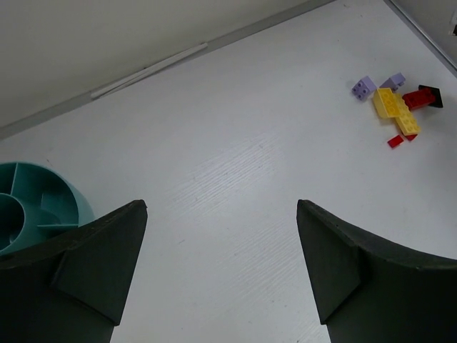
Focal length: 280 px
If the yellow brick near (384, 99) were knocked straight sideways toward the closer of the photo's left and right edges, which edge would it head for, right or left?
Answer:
Right
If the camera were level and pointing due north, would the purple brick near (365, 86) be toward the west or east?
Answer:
East
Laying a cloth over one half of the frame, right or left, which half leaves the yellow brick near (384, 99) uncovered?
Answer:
Left
